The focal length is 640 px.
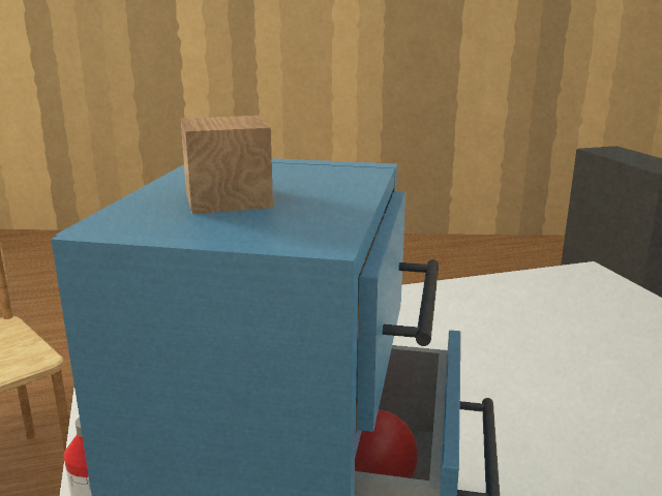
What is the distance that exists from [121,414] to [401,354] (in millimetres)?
297

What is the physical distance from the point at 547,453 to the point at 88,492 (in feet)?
1.980

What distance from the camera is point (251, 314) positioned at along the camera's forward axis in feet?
1.343

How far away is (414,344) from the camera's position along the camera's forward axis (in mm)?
1191

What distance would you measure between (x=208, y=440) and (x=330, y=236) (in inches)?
6.63

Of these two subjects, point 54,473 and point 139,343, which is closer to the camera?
point 139,343

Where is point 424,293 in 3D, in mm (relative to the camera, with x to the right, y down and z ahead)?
(76, 37, 521)

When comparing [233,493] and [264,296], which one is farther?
[233,493]

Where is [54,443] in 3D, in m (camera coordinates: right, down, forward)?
(-0.945, 0.670, 2.197)

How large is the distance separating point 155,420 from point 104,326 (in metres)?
0.077

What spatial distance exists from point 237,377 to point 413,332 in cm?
13.0

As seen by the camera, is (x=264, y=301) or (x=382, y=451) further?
(x=382, y=451)

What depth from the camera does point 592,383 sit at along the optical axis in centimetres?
106.6

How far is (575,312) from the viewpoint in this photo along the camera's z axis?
1.318 meters

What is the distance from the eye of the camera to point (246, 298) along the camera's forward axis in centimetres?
40.6

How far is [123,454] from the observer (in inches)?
18.52

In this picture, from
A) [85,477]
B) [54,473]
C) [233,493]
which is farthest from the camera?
[54,473]

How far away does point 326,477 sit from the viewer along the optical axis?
442 mm

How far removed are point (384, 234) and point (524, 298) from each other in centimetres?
97.6

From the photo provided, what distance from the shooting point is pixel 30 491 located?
1980 mm

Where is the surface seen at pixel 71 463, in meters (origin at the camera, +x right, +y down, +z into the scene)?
(-0.296, 0.246, 0.734)

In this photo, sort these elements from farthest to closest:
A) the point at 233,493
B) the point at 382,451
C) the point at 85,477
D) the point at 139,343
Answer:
the point at 85,477, the point at 382,451, the point at 233,493, the point at 139,343

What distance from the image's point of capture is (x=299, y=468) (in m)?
0.444
